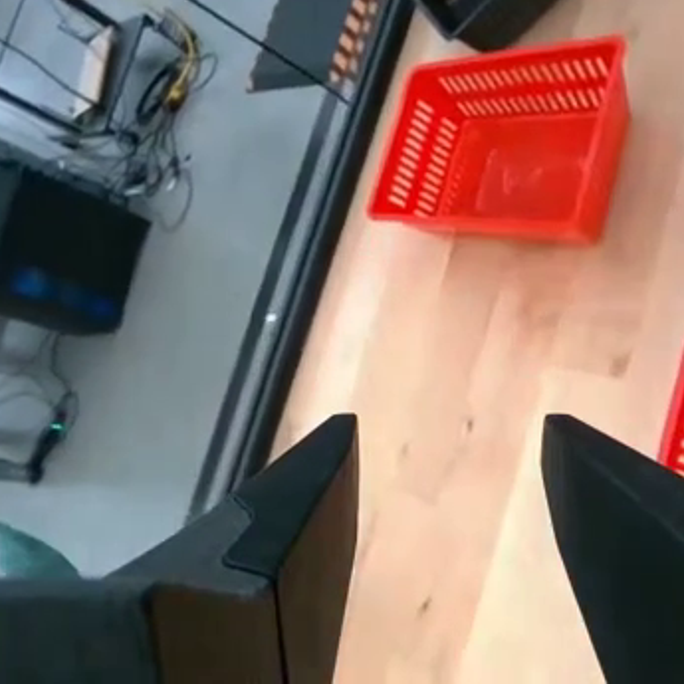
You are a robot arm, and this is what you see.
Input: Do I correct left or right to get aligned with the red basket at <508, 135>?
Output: I'd say right.
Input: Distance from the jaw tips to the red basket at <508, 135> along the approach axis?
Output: 14.4 in along the approach axis.
